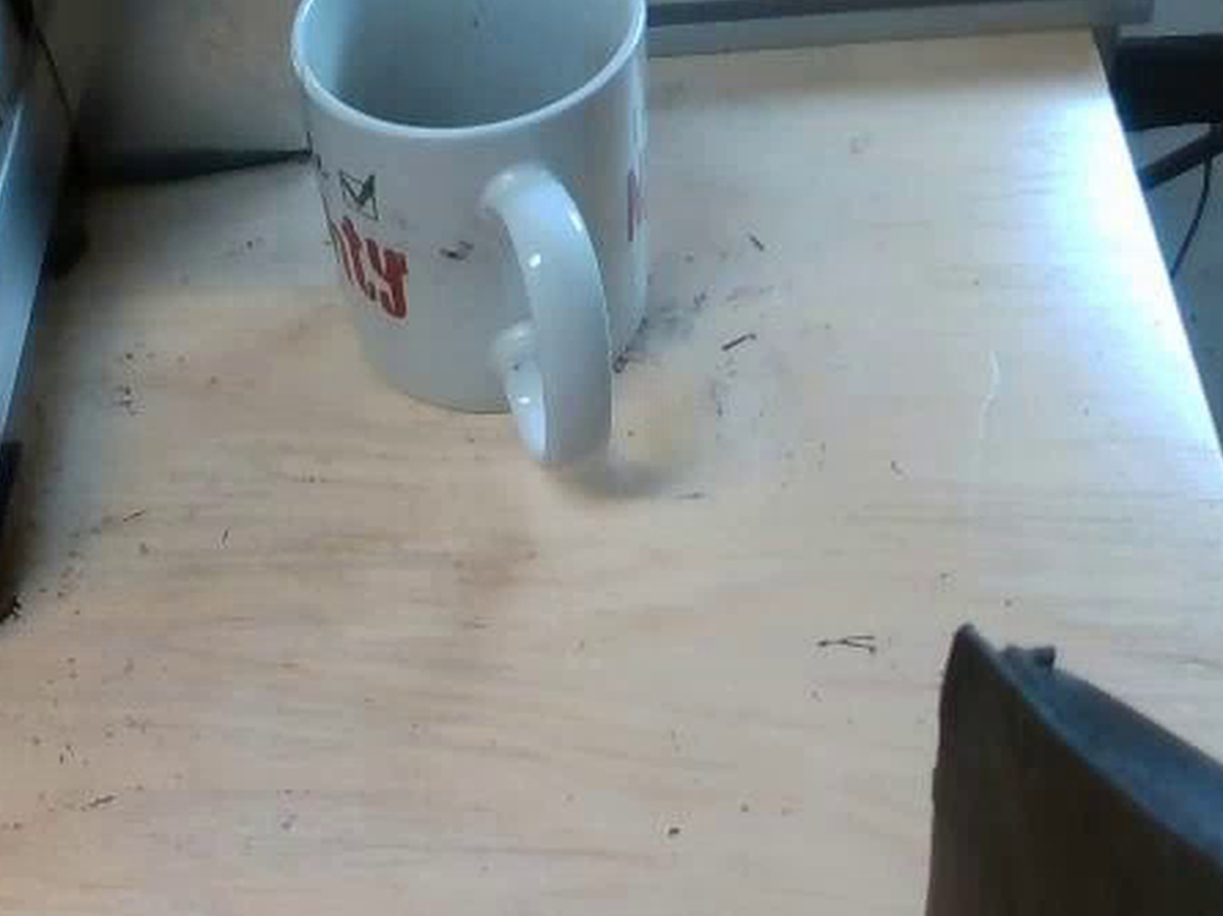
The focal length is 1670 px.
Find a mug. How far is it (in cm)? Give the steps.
Pixel: (434, 259)
Endpoints: (319, 191), (645, 191)
Apparent size = 645 - 319 = 326 px
Physical size ≈ 8.1 cm
Distance from the camera = focal length * physical size / apparent size = 1670 * 8.1 / 326 = 41.5 cm
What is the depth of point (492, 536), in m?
0.419
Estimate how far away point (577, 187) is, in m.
0.389
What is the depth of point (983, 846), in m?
0.101
